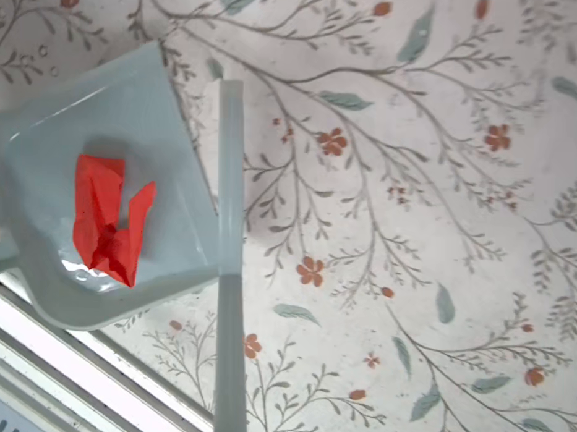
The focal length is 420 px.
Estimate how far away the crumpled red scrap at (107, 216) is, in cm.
22.8
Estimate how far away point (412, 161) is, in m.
0.234
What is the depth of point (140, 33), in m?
0.231
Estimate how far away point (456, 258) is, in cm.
24.6
